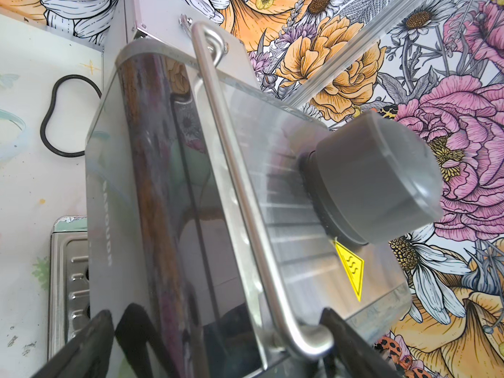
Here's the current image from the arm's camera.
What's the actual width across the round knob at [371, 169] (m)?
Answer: 0.072m
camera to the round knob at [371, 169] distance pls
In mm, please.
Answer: 130mm
